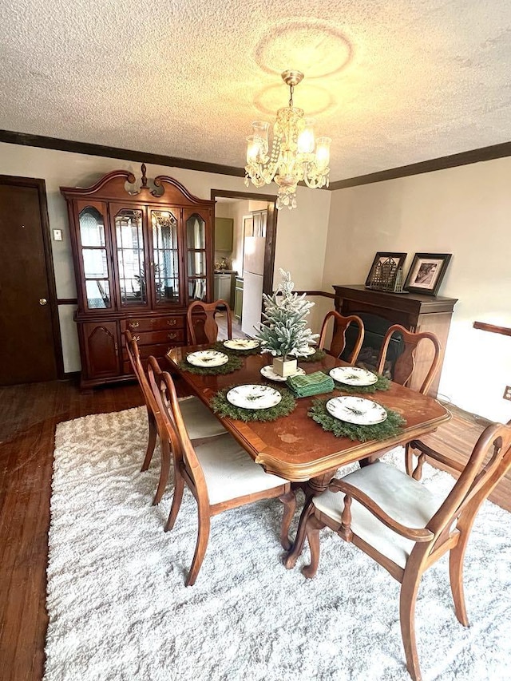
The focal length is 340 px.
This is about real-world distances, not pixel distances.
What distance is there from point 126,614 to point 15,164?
352cm

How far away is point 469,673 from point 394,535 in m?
0.52

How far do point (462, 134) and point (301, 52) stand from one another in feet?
5.38

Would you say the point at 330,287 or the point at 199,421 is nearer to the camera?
the point at 199,421

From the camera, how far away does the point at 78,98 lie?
84.8 inches

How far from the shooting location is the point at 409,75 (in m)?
1.75

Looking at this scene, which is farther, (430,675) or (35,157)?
(35,157)

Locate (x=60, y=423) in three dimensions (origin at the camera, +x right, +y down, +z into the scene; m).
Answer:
(-1.59, 0.67, 2.79)

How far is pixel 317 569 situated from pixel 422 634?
17.6 inches

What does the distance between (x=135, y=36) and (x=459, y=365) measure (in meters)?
3.35

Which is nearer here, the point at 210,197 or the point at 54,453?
the point at 54,453

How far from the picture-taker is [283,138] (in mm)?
1954

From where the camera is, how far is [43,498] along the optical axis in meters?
2.00

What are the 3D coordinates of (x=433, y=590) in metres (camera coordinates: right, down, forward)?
(0.79, 1.10, 1.51)

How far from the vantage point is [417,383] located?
3.27 m

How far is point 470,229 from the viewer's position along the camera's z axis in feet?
9.77

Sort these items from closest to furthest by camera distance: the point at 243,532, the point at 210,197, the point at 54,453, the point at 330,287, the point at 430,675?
1. the point at 430,675
2. the point at 243,532
3. the point at 54,453
4. the point at 210,197
5. the point at 330,287

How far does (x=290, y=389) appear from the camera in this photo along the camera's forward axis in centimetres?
175

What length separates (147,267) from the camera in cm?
337

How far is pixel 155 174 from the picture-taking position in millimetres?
3561

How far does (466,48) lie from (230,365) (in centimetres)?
188

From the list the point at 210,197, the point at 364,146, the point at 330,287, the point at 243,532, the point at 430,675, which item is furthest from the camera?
the point at 330,287

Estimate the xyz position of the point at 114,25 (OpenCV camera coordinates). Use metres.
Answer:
(-0.59, -1.32, 1.44)
